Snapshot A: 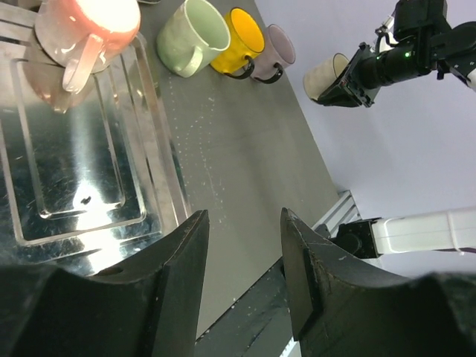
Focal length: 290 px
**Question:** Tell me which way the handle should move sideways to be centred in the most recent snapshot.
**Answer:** right

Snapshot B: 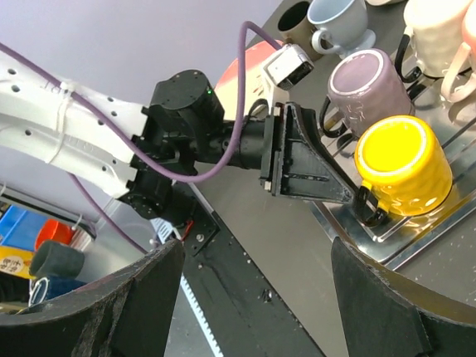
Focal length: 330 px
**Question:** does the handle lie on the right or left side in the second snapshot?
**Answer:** right

